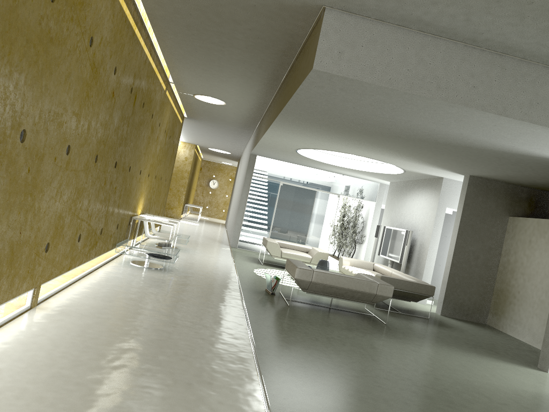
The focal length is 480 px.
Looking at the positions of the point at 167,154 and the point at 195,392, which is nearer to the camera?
the point at 195,392

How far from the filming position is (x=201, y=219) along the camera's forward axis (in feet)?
80.8

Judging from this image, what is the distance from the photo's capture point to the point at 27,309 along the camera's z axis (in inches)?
164

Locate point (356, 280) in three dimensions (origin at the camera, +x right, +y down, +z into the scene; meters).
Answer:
(1.18, 1.08, 6.85)

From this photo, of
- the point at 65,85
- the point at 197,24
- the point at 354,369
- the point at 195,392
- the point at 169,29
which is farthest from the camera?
the point at 169,29

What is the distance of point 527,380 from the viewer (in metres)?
5.42

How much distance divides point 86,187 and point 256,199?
8.56 meters

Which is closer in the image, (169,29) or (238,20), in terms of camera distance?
(238,20)

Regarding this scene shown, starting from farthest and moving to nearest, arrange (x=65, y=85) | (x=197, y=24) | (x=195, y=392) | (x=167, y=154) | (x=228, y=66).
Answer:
(x=167, y=154)
(x=228, y=66)
(x=197, y=24)
(x=65, y=85)
(x=195, y=392)

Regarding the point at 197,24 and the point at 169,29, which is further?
the point at 169,29

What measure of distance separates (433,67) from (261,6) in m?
1.83

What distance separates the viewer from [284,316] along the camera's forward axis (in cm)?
608

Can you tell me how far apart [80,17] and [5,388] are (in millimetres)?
2842

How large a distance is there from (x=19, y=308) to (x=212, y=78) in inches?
209

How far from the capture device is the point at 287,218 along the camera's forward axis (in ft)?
44.7

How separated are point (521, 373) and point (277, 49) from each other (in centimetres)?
496

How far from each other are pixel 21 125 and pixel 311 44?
3.00 metres

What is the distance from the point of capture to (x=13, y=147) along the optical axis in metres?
3.19

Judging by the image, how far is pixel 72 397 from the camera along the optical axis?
277 cm

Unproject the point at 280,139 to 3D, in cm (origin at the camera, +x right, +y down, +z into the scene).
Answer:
(12, -133, 951)

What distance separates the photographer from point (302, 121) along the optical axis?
7219 mm

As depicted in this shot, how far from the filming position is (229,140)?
16.4m

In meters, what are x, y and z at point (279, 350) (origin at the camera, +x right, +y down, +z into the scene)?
(0.04, 1.38, 4.57)
